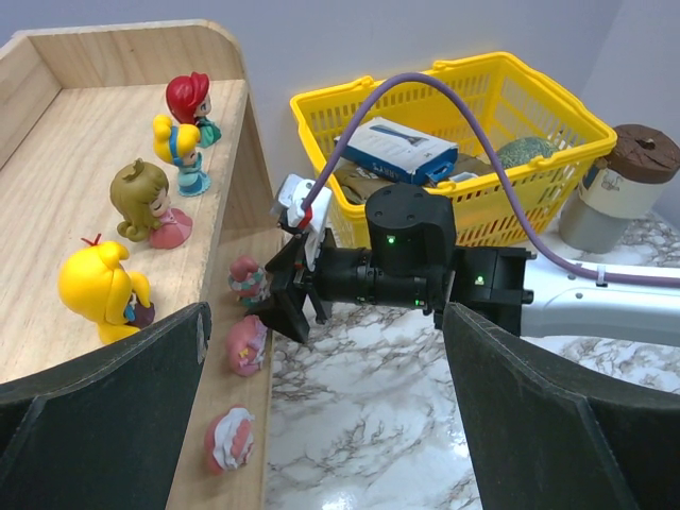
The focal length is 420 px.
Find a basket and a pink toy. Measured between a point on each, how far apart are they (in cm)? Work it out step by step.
Basket: pixel (513, 100), depth ≈ 80.7 cm
Pink toy: pixel (247, 339), depth ≈ 40.8 cm
Gap in the image plane ≈ 57.9 cm
Depth gap = 80.7 − 40.8 = 39.9 cm
Distance = √(gap in the image plane² + depth gap²) = √(57.9² + 39.9²) = 70.3 cm
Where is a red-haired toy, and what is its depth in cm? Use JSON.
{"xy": [187, 92], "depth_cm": 31.2}
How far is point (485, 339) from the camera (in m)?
0.106
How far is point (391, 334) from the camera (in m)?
0.704
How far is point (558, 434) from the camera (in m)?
0.070
